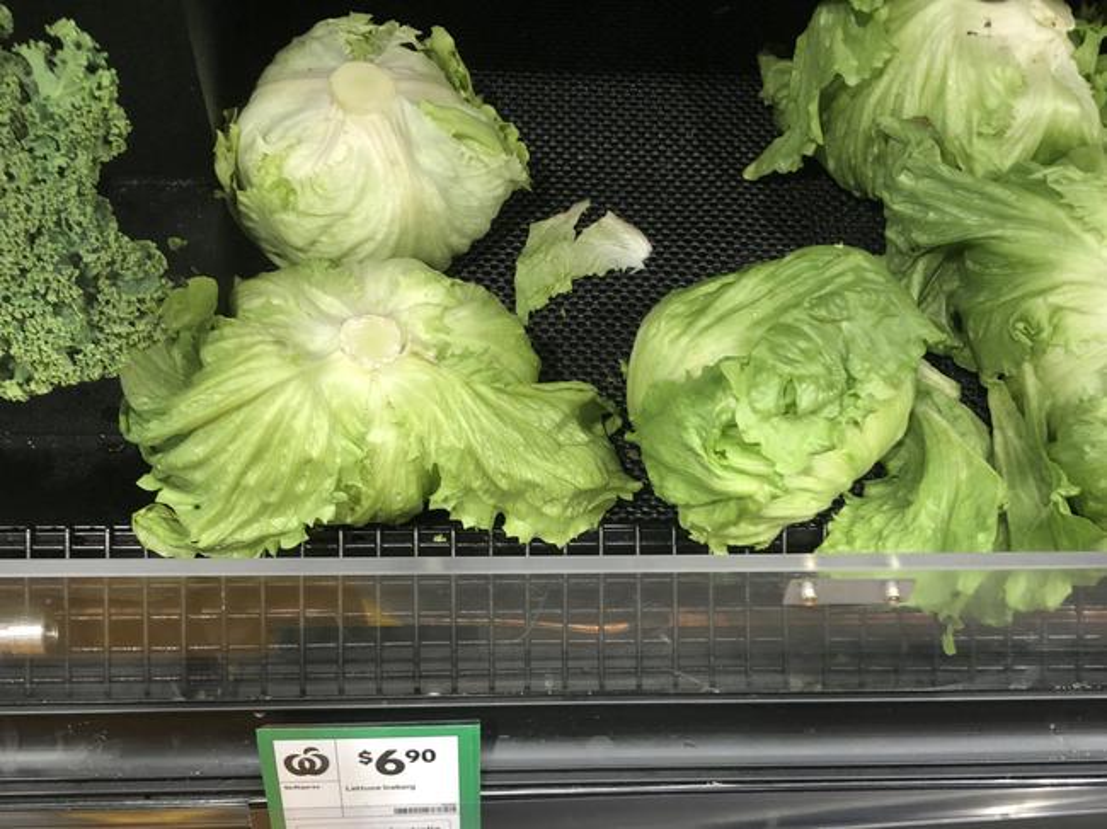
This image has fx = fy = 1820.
> larger object among the green vegetable produce at column 356, row 412 and the wilted lettuce leaf at column 573, row 256?
[1] the green vegetable produce [2] the wilted lettuce leaf
1
> Estimate depth: the green vegetable produce at column 356, row 412.
[1] 89.6 centimetres [2] 125.6 centimetres
1
> Distance of the wilted lettuce leaf at column 573, row 256 from the lens?
[1] 194.4 centimetres [2] 103.4 centimetres
2
